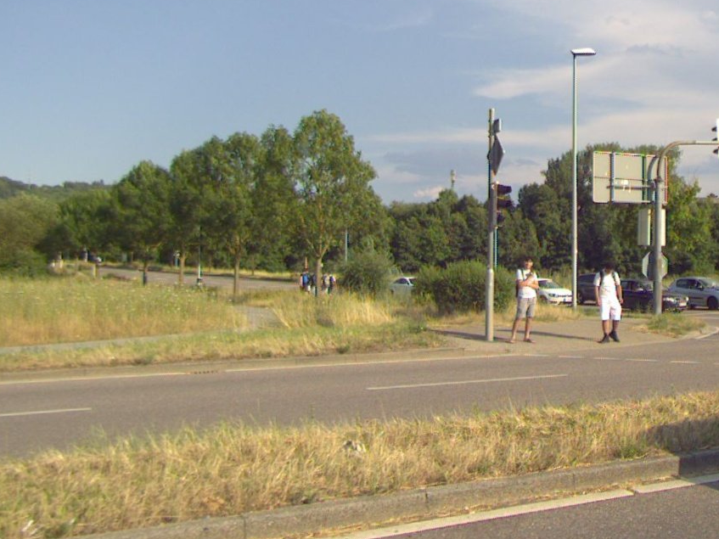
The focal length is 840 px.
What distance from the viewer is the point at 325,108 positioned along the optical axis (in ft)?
129

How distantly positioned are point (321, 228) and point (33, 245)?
5262cm

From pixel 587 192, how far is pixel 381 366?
578 inches

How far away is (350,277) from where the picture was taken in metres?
34.7

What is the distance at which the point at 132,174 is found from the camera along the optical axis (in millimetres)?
66714

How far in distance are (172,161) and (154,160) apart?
2.05m

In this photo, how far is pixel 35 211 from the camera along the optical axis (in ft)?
278

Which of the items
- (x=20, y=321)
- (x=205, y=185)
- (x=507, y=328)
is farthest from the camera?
(x=205, y=185)

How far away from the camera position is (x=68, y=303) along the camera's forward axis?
23.2m

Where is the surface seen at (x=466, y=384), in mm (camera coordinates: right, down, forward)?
(1274, 1316, 9897)

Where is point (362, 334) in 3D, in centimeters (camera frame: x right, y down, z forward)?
(8, 108, 1476)

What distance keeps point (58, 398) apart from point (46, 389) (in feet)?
4.17

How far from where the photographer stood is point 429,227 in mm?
75034

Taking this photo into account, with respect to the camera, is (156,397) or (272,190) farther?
(272,190)

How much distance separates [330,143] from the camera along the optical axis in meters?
41.0

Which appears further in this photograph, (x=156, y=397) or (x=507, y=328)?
(x=507, y=328)

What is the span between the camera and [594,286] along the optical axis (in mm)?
16631

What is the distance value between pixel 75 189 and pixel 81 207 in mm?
2148

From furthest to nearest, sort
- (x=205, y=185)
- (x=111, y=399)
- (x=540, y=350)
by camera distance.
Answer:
(x=205, y=185)
(x=540, y=350)
(x=111, y=399)

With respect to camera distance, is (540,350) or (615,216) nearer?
(540,350)

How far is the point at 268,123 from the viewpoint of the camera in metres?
39.1

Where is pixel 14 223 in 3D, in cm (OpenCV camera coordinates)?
(-2999, -401, 8145)

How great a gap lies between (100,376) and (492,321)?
9.21m
